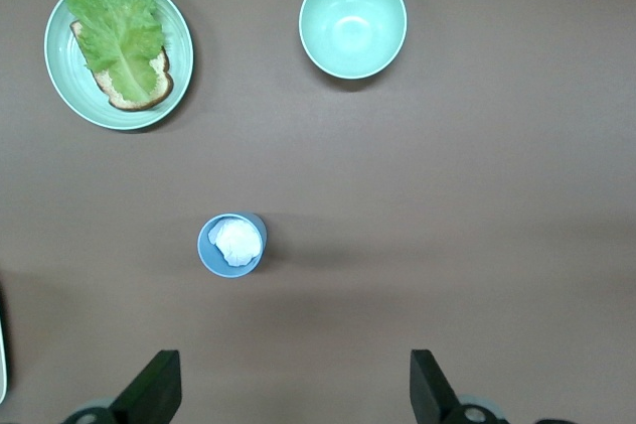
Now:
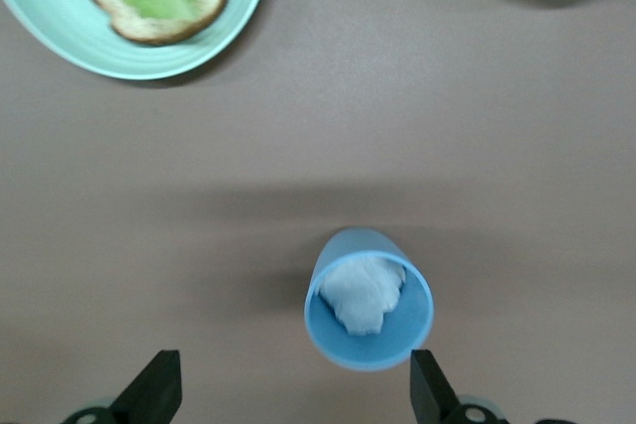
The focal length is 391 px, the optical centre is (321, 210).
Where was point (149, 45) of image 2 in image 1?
[129, 111]
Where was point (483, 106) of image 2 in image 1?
[316, 143]
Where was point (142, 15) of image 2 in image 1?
[124, 99]
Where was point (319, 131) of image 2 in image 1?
[224, 158]
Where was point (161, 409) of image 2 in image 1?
on the gripper
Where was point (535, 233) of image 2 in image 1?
[354, 217]
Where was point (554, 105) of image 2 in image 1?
[356, 143]
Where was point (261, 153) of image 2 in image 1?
[191, 170]
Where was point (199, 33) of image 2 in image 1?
[156, 105]
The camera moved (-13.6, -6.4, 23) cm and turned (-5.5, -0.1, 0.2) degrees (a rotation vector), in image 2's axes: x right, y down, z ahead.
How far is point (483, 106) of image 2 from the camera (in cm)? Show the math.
In image 1: (316, 143)
Lens distortion: small
Corrected for the turn = (316, 143) rotated by (5.5, 0.1, -0.2) degrees = (316, 104)
Disparity in x = 316 - 483 = -167 px
Pixels from centre = 316 - 321 = -5 px
Depth = (focal length × move right - pixels from centre × move ahead) / disparity = (391 × (-13.6) - (-5) × 23) / (-167) = (-5317.6 - (-115)) / (-167) = -5202.6 / (-167) = 31.2 cm
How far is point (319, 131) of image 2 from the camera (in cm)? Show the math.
In image 1: (224, 158)
Lens distortion: small
Corrected for the turn = (224, 158) rotated by (5.5, 0.1, -0.2) degrees = (223, 120)
Disparity in x = 223 - 319 = -96 px
Pixels from centre = 223 - 321 = -98 px
Depth = (focal length × move right - pixels from centre × move ahead) / disparity = (391 × (-13.6) - (-98) × 23) / (-96) = (-5317.6 - (-2254)) / (-96) = -3063.6 / (-96) = 31.9 cm
